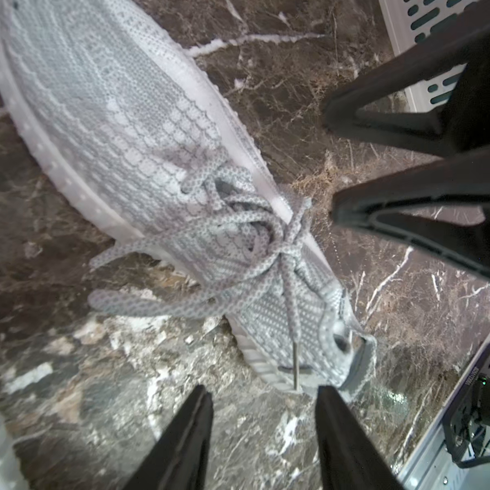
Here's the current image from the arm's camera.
With respect to the fingers, the shoe at pixel column 136, row 136 is located on the left.
The depth of the shoe at pixel column 136, row 136 is 123 millimeters.
